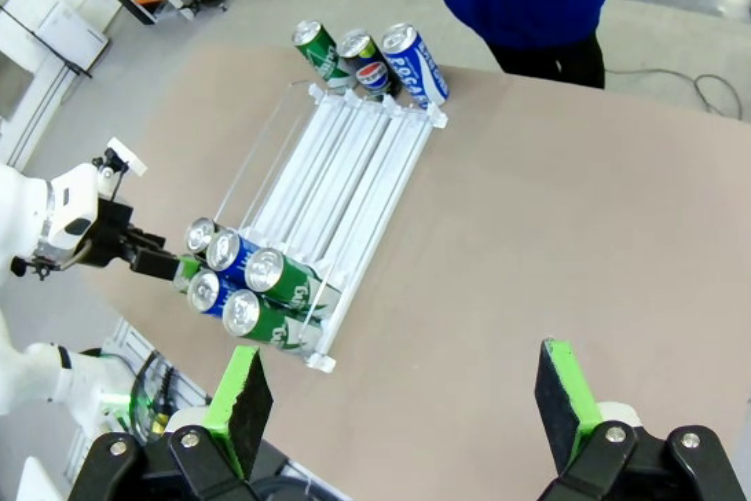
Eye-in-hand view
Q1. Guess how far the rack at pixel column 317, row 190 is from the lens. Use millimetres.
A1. 725 millimetres.

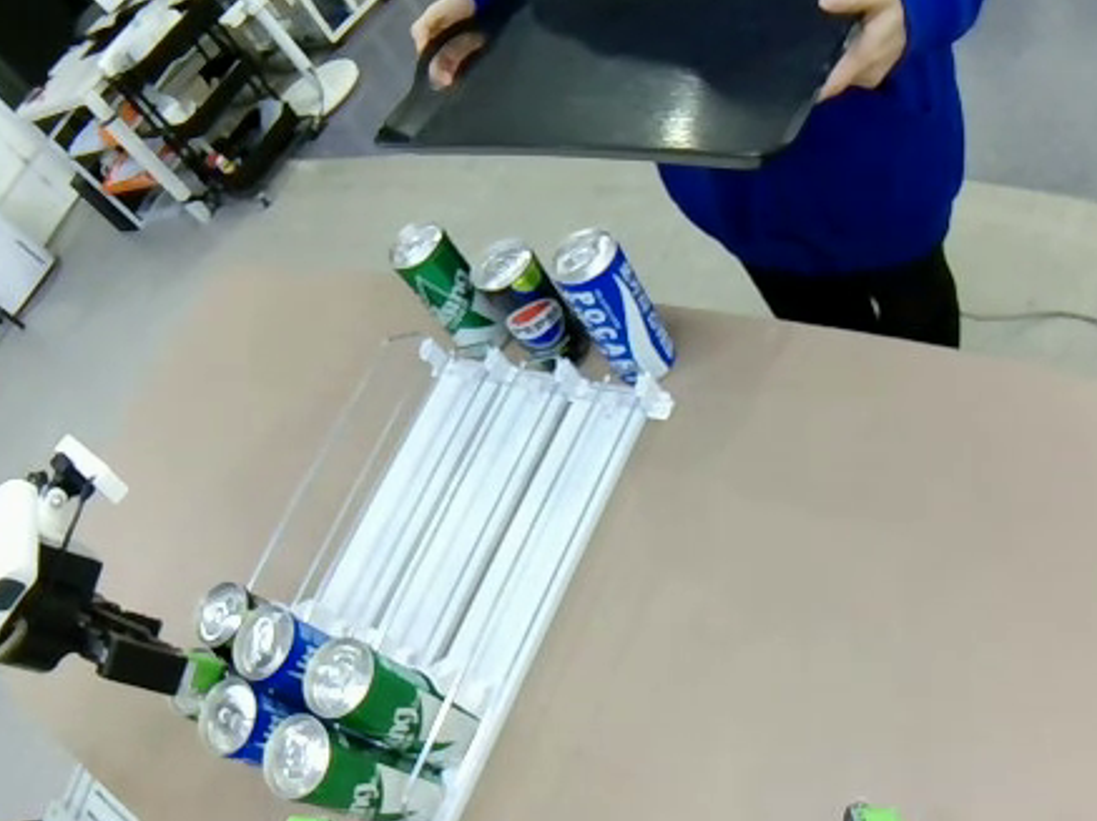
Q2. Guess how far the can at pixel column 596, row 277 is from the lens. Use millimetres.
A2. 614 millimetres.

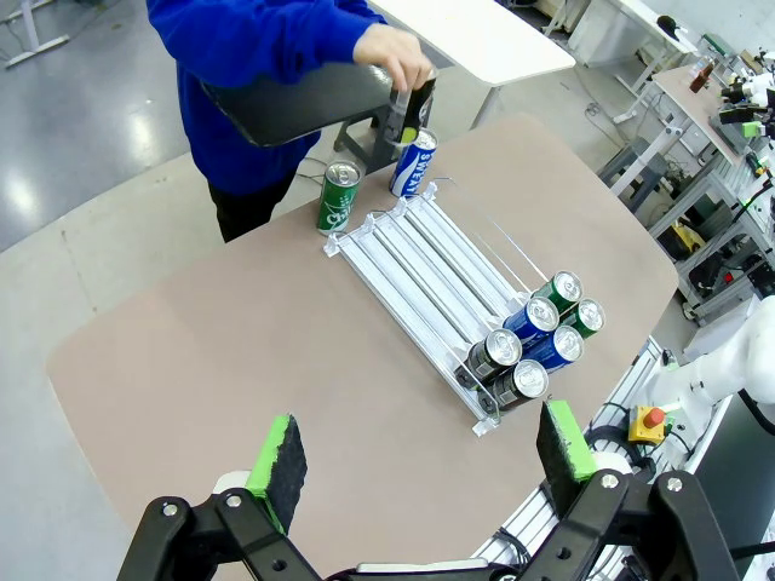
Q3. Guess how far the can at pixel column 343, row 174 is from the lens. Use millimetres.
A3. 609 millimetres.

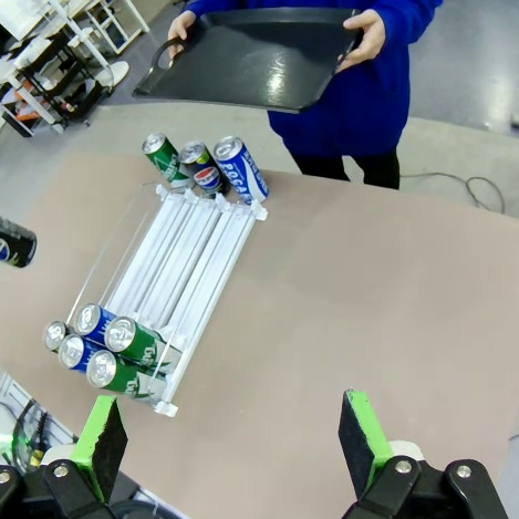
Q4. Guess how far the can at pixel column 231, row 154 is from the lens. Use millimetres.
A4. 615 millimetres.

